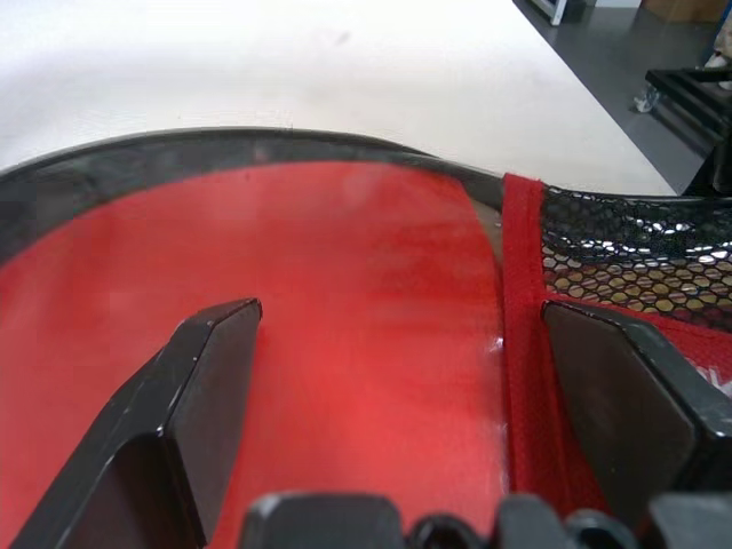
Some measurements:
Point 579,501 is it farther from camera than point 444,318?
nope

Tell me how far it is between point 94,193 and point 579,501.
148 mm

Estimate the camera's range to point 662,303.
110 mm

